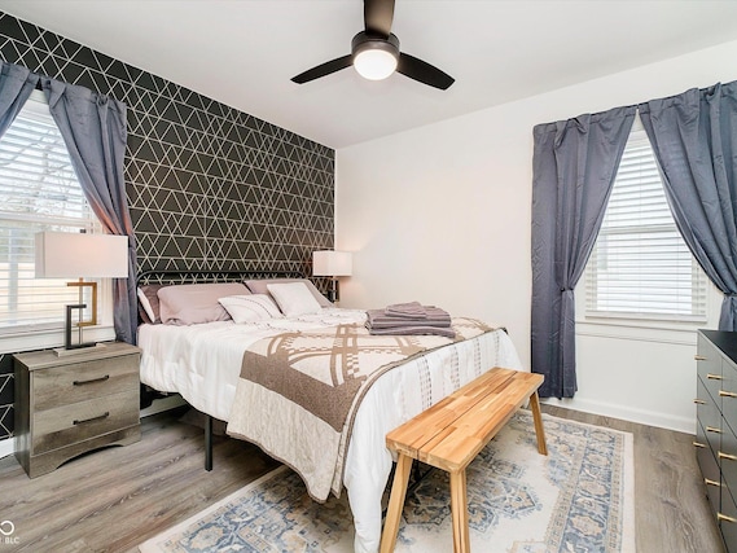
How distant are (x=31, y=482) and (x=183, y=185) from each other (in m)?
2.22

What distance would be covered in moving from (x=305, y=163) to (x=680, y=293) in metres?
3.79

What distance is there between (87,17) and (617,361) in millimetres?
4418

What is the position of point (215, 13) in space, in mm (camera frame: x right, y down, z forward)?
(-931, -1610, 2243)

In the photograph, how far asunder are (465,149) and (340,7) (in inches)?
74.1

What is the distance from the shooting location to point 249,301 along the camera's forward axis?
2.98 metres

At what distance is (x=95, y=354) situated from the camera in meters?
2.30

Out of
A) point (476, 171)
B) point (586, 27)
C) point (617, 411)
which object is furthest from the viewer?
point (476, 171)

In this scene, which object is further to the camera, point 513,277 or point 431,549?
point 513,277

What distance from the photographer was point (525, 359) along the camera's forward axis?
3219 millimetres

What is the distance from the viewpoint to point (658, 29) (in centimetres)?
226

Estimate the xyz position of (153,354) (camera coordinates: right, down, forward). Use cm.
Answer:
(-149, 54, 256)

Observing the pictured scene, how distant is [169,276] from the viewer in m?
3.10

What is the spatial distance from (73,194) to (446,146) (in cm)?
320

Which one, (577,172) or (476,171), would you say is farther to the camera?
(476,171)

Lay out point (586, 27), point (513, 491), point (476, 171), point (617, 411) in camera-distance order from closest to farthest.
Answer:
point (513, 491)
point (586, 27)
point (617, 411)
point (476, 171)

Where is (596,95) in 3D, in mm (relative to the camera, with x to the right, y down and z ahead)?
(1868, -1483, 2886)

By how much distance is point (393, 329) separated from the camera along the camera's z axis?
220 centimetres

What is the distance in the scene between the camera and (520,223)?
3.26m

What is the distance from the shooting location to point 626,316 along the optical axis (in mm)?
2767

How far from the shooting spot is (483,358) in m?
2.29

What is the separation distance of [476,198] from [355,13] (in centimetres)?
194

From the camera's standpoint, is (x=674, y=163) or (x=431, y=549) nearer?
(x=431, y=549)
